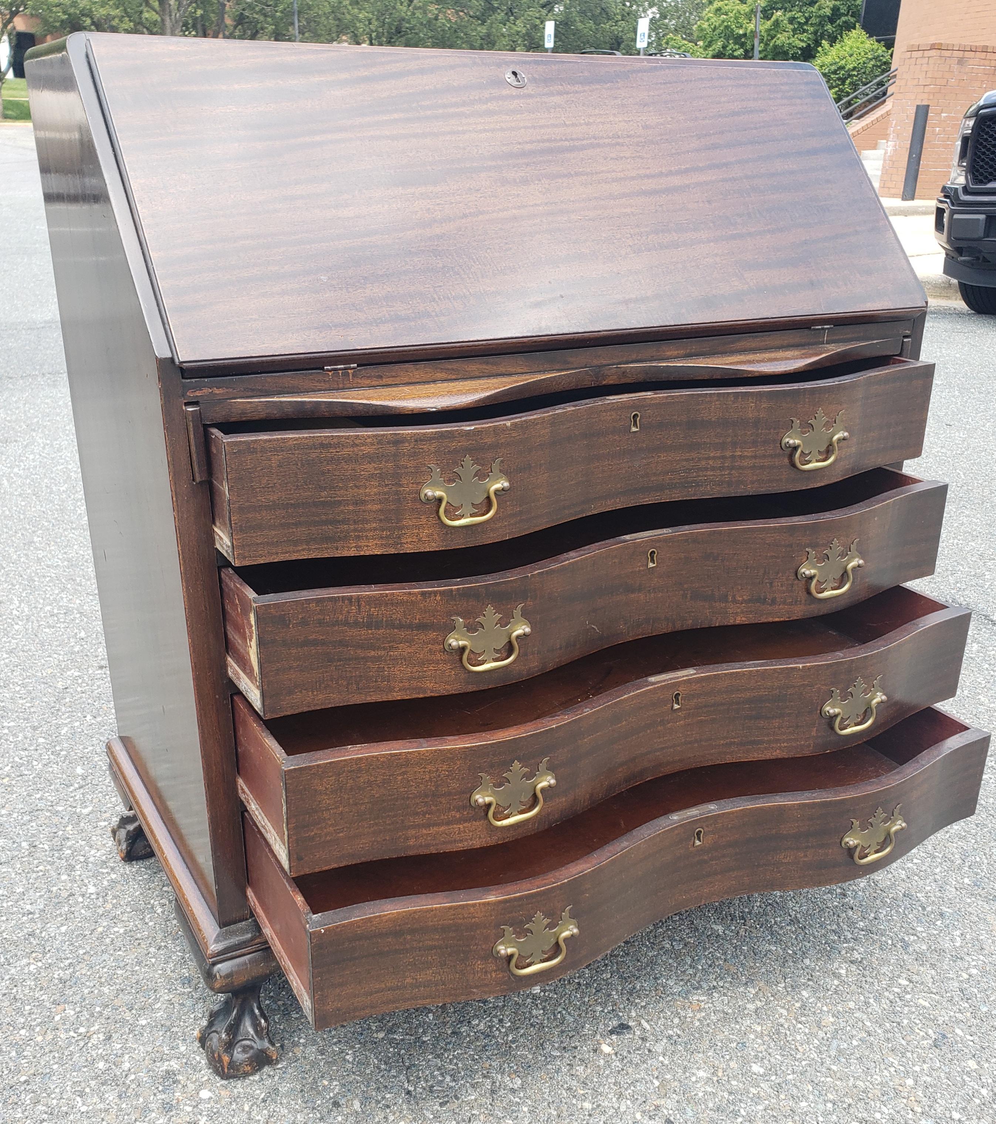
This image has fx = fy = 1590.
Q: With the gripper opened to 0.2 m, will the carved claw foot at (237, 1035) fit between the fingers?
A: yes
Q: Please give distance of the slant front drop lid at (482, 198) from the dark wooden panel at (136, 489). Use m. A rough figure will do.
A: 0.5 m
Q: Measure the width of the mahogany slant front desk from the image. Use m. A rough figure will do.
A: 0.9 m
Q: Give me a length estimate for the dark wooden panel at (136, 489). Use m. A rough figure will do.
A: 0.9 m
